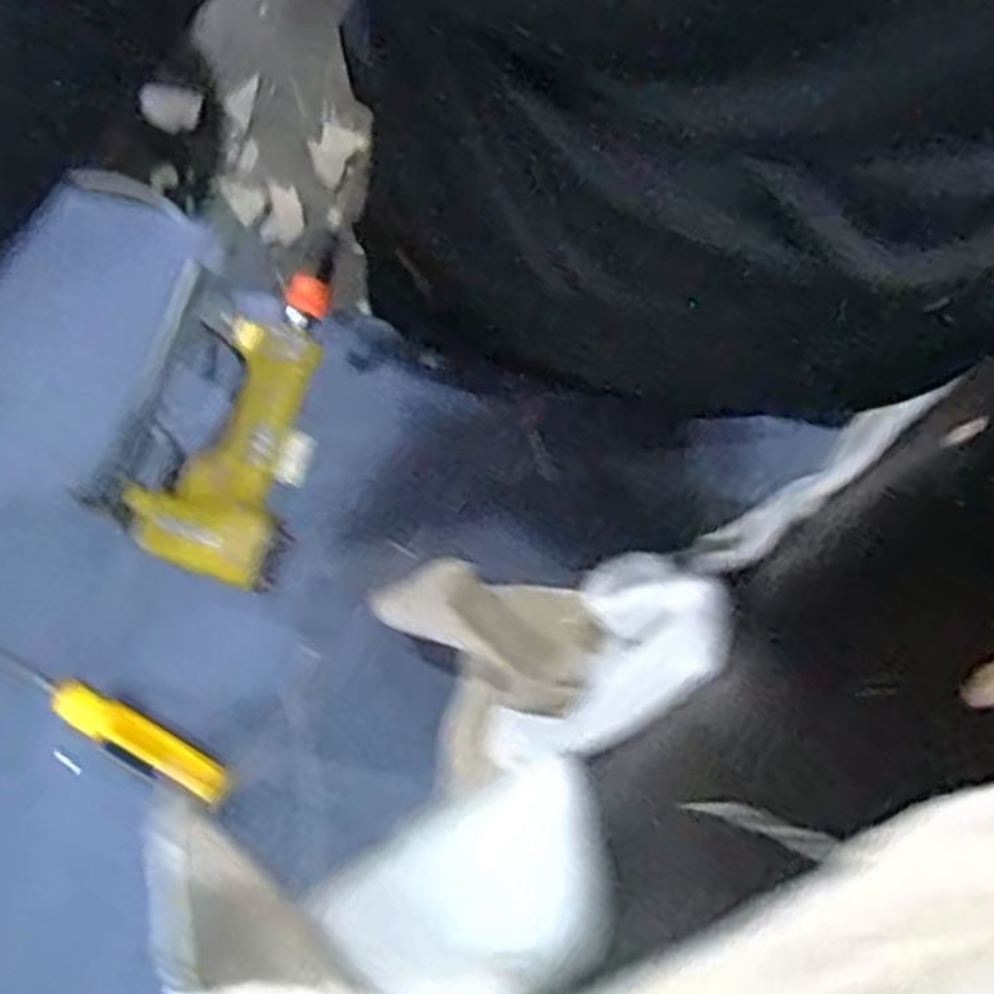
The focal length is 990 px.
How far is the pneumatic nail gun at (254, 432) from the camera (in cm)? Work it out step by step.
Edges: (318, 266), (215, 581)
Real size ≈ 22.3 cm
Apparent size = √((318 − 215)² + (581 − 266)²) = 331 px
Distance from the camera = focal length × real size ÷ apparent size = 990 × 22.3 ÷ 331 = 66.7 cm
